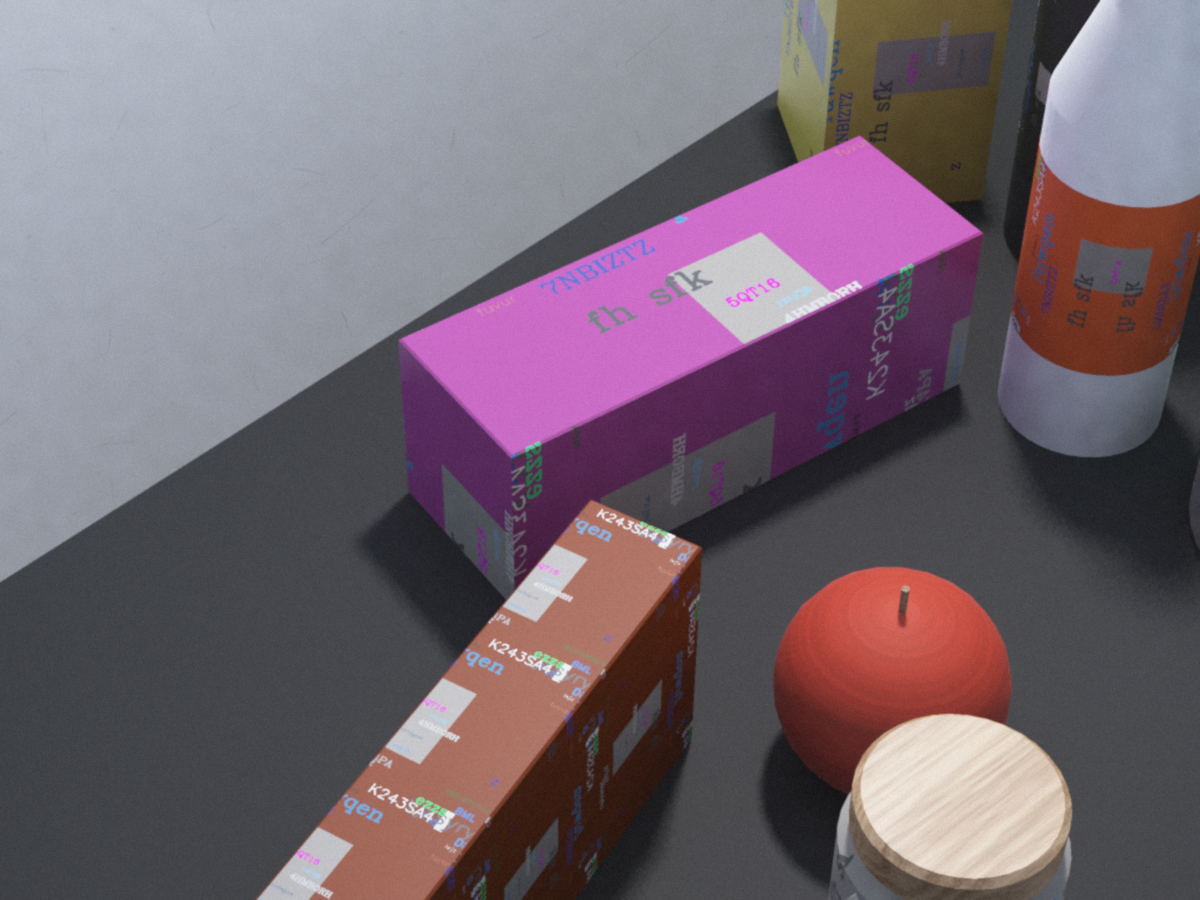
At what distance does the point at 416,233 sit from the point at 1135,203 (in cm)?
77.2

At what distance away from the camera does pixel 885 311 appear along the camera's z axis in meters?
0.846

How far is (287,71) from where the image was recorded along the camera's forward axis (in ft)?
4.422

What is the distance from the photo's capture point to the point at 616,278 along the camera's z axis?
2.731ft

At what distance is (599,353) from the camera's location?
0.805m

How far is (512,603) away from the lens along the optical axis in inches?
27.61

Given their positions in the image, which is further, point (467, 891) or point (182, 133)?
point (182, 133)

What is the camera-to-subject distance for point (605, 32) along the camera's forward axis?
1.547 m

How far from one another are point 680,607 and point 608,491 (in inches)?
3.88

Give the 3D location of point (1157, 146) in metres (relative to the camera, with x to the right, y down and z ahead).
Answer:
(0.179, -0.097, 0.779)

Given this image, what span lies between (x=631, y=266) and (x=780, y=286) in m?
0.052

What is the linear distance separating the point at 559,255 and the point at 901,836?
0.401 metres

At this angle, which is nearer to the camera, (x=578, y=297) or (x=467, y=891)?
(x=467, y=891)

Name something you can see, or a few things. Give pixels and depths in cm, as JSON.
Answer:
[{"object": "box", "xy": [689, 358], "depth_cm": 80.4}]

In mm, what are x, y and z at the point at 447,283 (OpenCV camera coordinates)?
(-98, -107, 1560)

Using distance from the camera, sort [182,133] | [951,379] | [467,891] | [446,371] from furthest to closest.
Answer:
[182,133] → [951,379] → [446,371] → [467,891]

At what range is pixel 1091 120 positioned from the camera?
78.4 centimetres

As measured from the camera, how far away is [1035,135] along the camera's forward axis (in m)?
0.914
